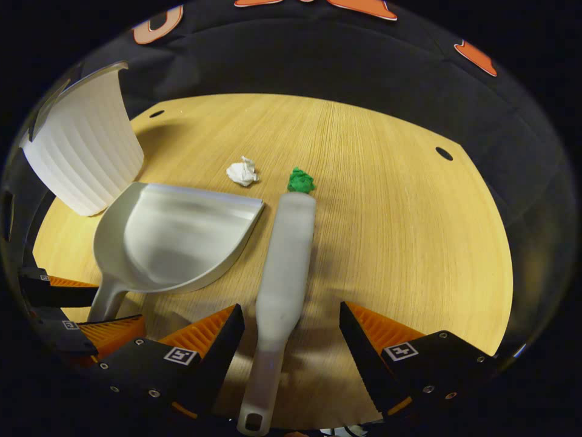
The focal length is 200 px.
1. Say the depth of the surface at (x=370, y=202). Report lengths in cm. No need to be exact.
About 24cm.
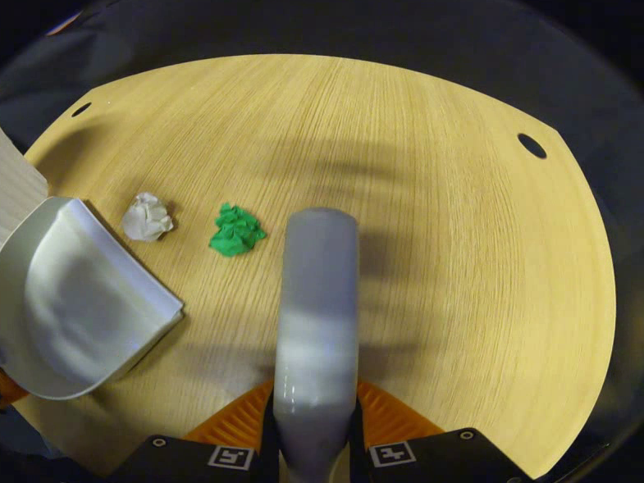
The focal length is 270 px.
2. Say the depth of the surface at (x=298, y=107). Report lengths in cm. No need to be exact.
About 25cm.
